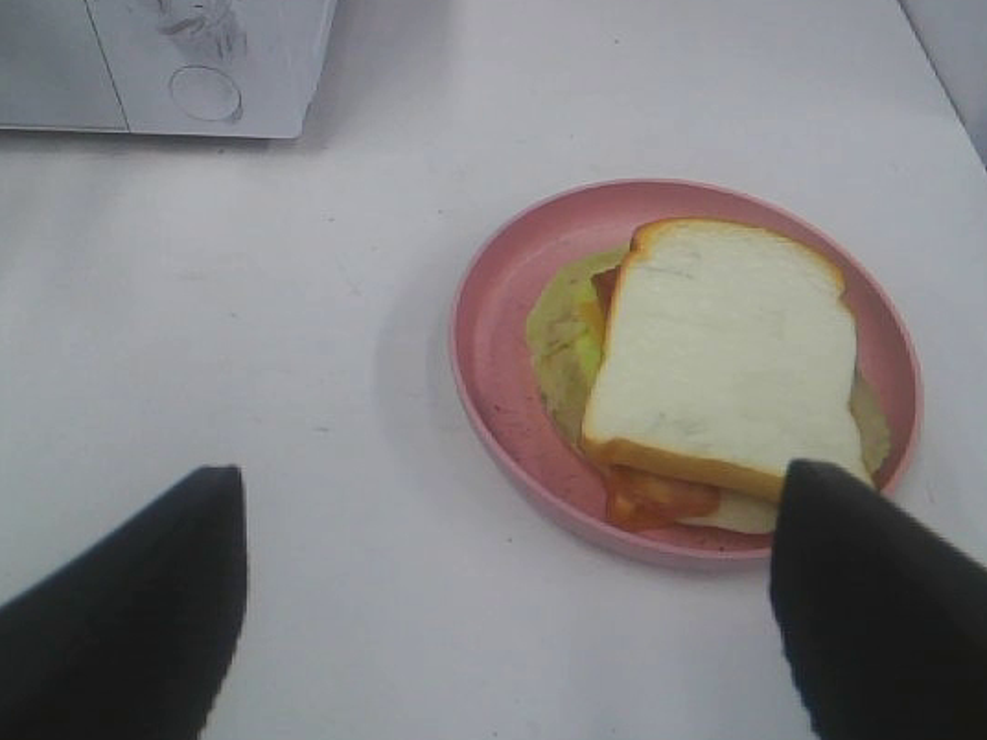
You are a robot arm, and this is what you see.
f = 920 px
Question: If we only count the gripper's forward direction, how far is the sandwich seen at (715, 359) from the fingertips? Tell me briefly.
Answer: Still 244 millimetres.

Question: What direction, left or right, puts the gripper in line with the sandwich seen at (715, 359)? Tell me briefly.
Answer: Right, that's it.

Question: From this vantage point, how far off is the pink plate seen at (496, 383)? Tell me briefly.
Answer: It's about 426 millimetres away.

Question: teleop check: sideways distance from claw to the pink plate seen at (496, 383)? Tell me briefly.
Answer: I'd say 1 millimetre left.

